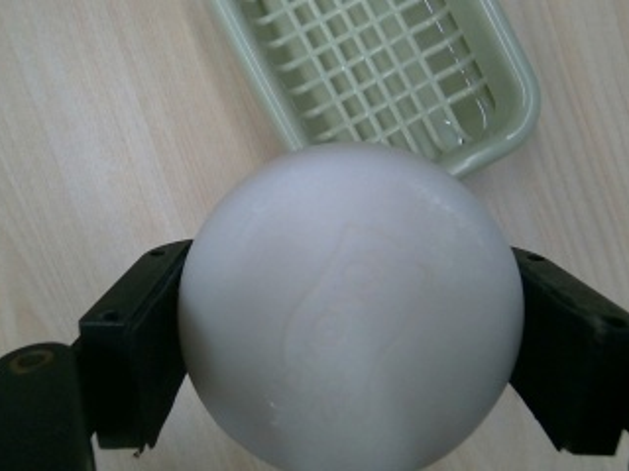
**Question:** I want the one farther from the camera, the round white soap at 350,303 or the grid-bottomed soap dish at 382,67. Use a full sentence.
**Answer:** Between the grid-bottomed soap dish at 382,67 and the round white soap at 350,303, the one that lies farther from the camera is the grid-bottomed soap dish.

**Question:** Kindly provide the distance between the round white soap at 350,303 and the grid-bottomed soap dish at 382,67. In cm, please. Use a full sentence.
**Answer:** A straight line from the round white soap at 350,303 to the grid-bottomed soap dish at 382,67 would be 12.4 centimeters long.

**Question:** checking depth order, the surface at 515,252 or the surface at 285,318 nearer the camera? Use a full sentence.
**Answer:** Of the surface at 515,252 and the surface at 285,318, the one in front from the camera's view is the surface at 285,318.

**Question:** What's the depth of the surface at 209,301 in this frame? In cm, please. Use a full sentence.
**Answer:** Along the camera's viewing axis, the surface at 209,301 is 7.1 centimeters out.

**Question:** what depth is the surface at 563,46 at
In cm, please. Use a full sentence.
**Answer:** Looking through the camera, the surface at 563,46 is about 17.9 centimeters away.

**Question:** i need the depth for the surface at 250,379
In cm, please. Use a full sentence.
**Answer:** In camera coordinates, the surface at 250,379 has a depth of 7.0 centimeters.

